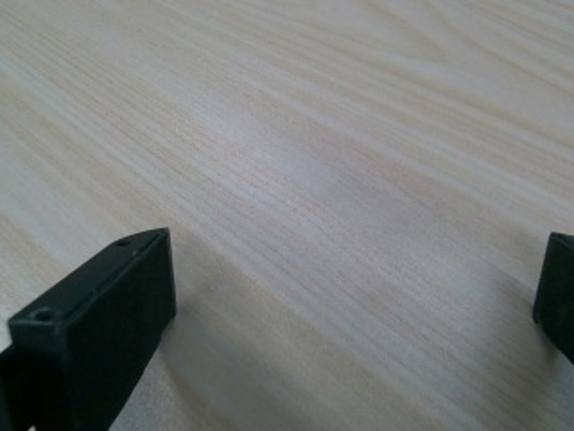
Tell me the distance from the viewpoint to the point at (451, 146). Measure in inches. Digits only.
4.7
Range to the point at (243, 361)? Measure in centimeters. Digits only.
9.5
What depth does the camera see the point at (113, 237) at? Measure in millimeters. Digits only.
112
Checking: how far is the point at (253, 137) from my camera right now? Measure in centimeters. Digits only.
12.5
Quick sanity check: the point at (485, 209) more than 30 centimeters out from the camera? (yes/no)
No
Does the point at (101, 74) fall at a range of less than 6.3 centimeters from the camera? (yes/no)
No
